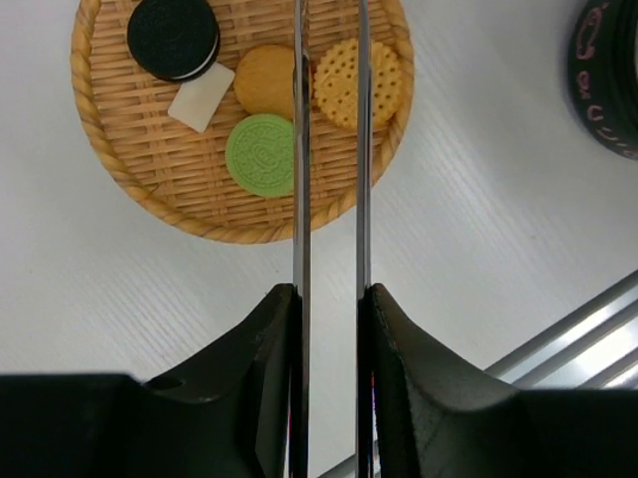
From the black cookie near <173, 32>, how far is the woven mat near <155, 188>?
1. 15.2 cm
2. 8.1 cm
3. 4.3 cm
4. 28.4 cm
2
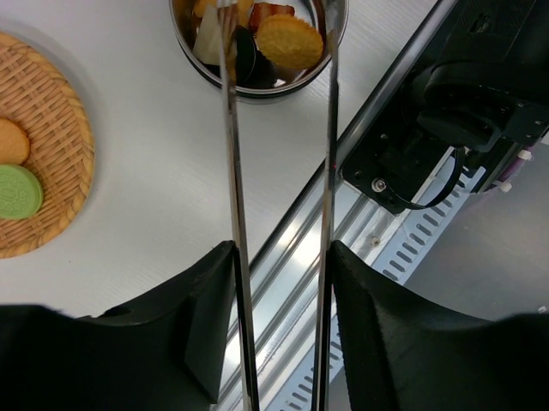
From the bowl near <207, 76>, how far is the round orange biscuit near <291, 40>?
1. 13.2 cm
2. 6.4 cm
2
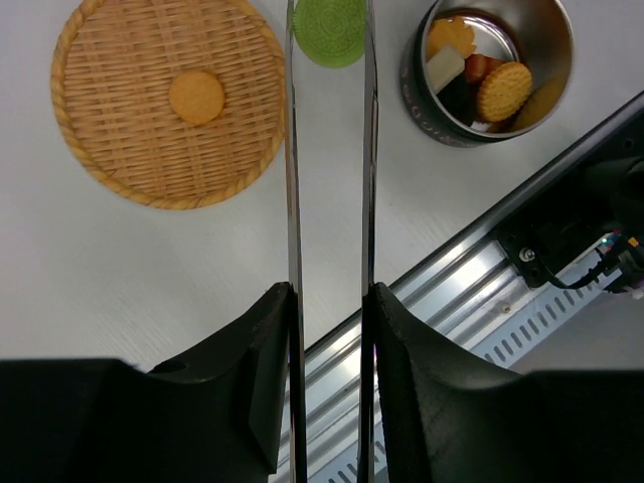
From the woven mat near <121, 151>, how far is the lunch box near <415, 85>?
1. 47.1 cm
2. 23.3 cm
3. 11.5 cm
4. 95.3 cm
2
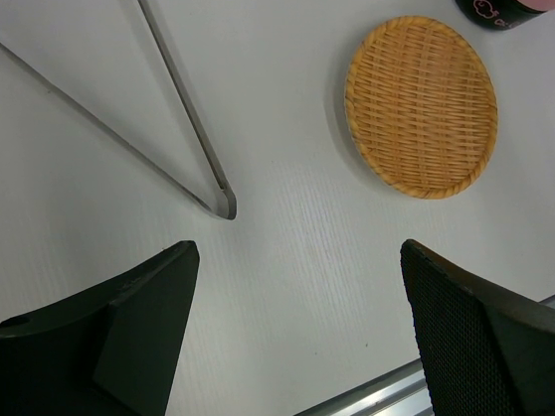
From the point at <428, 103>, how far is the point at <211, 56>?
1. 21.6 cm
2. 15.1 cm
1
